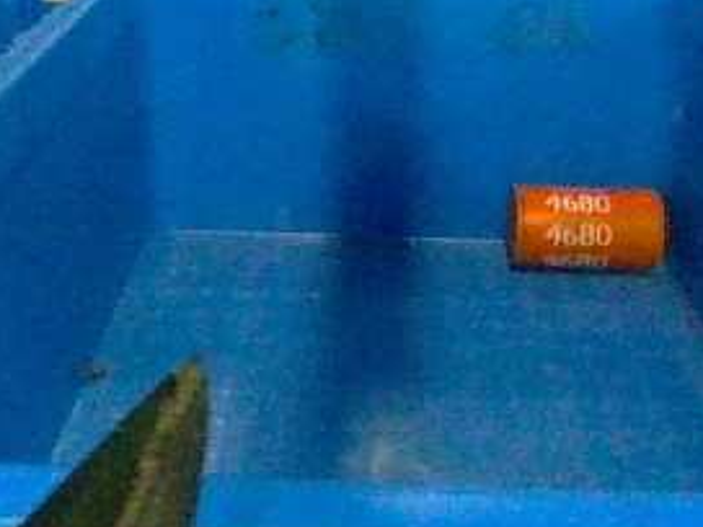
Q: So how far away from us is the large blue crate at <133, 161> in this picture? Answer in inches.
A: ~21.5 inches
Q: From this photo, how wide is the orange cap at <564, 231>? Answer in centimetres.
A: ~4.2 centimetres
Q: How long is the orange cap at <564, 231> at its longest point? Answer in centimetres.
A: ~8.3 centimetres
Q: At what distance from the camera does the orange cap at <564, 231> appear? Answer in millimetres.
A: ~553 millimetres
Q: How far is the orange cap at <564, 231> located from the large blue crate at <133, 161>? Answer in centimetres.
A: ~23.2 centimetres
